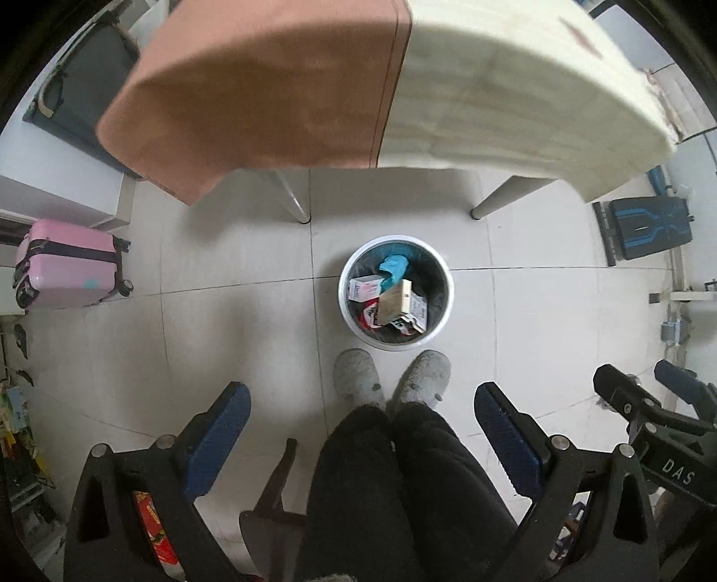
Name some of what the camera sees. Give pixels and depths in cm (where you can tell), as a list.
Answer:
- white round trash bin (442,314): 58.3 cm
- pink cloth (251,94): 19.7 cm
- pink suitcase (67,264)
- beige box (397,302): 57.5 cm
- cream cloth (516,90)

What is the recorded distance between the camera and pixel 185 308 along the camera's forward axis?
82.8 centimetres

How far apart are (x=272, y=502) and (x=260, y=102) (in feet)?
2.507

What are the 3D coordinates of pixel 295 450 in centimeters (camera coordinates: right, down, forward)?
(-22.6, 48.9, 80.3)

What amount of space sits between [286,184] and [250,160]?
0.217m

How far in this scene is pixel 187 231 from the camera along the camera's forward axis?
2.709 ft

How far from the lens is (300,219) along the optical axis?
0.790 m

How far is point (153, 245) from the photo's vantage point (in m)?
0.823

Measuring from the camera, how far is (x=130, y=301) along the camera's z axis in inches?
32.19

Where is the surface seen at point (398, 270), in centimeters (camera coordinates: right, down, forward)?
(8.3, -7.8, 64.1)

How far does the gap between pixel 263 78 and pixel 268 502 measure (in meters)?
0.779

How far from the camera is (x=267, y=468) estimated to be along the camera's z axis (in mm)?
843

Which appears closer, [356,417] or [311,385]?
[356,417]

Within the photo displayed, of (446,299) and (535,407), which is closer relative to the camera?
(446,299)

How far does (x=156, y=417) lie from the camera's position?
822mm

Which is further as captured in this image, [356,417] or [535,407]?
[535,407]

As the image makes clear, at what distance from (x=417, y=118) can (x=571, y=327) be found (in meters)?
1.057

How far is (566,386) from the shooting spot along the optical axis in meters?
0.895
